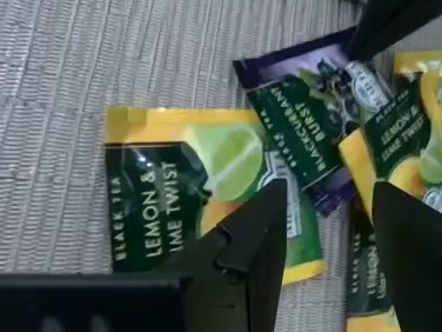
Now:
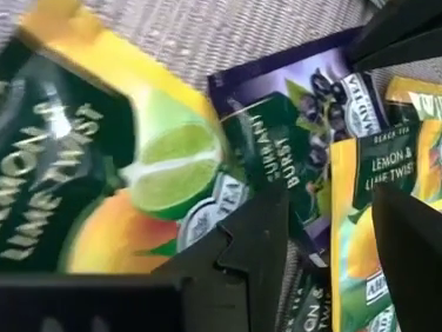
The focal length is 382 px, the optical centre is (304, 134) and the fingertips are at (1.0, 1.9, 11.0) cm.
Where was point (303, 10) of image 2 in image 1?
[302, 26]
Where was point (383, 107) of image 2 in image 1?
[388, 83]
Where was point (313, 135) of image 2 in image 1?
[327, 103]
